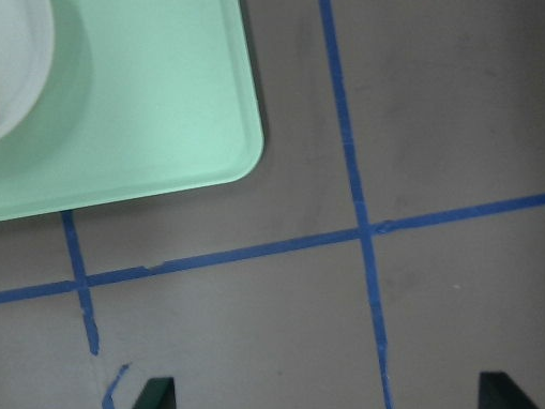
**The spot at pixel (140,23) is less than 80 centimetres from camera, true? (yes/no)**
yes

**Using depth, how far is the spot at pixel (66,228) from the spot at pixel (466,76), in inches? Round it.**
14 inches

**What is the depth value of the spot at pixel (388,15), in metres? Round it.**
0.41 metres

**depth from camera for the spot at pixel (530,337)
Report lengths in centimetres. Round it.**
44 centimetres

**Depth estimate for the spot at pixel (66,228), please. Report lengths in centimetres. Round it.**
42 centimetres

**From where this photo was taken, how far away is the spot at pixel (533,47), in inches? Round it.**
16 inches

